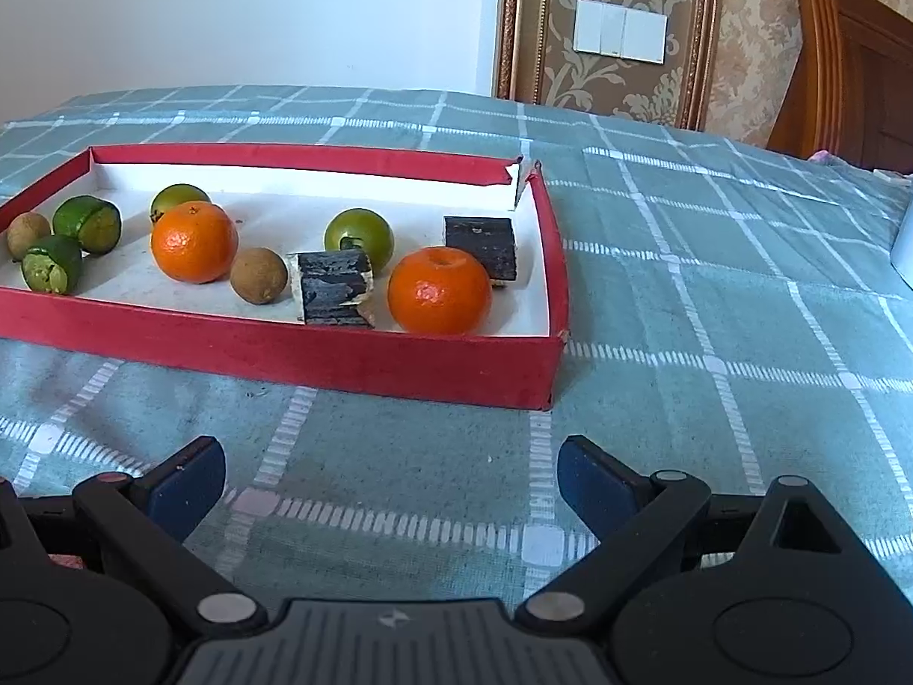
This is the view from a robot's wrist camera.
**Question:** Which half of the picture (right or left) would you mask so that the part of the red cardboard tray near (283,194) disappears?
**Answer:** Left

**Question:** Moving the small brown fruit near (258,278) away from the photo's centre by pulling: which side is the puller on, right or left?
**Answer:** Left

